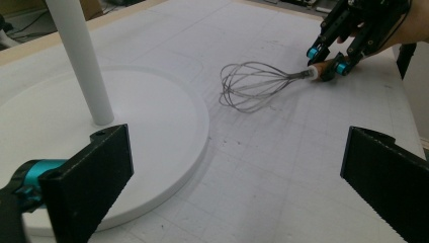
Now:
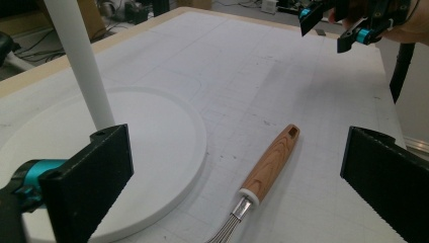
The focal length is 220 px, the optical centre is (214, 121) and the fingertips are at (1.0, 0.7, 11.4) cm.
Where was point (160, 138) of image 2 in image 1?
[159, 120]
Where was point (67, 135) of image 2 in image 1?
[57, 114]
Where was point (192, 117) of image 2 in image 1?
[194, 100]
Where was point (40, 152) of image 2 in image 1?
[27, 131]
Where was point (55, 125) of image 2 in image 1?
[43, 102]
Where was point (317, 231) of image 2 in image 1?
[327, 223]
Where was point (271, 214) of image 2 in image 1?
[277, 204]
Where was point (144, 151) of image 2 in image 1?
[141, 133]
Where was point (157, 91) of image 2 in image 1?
[156, 71]
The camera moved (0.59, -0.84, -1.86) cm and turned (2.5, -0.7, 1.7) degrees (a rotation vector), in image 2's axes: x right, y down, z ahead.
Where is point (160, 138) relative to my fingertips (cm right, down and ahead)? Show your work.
In image 1: (159, 120)
Lens distortion: small
With the camera's turn undone = (159, 120) rotated by (-2.5, 0.7, -1.7) degrees = (162, 131)
Shift in y = 131 - 138 = -7 px, too small to triangulate
Depth ≈ 24.1 cm
Right of the camera = (x - centre x) × depth / focal length = (160 - 214) × 24.1 / 220 = -5.9 cm
Down from the camera = (y - centre y) × depth / focal length = (138 - 121) × 24.1 / 220 = 1.9 cm
From the fingertips = (right, down, depth) - fingertips = (-5.9, 1.9, 24.1) - (1.0, 0.7, 11.4) = (-6.9, 1.2, 12.7) cm
Between the fingers? no
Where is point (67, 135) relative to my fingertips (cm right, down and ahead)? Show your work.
In image 1: (57, 114)
Lens distortion: small
With the camera's turn undone = (57, 114) rotated by (-2.5, 0.7, -1.7) degrees = (61, 128)
Shift in y = 128 - 135 = -7 px, too small to triangulate
Depth ≈ 23.5 cm
Right of the camera ≈ -15.9 cm
Down from the camera ≈ 1.5 cm
From the fingertips = (right, down, depth) - fingertips = (-15.9, 1.5, 23.5) - (1.0, 0.7, 11.4) = (-16.9, 0.8, 12.1) cm
Between the fingers? no
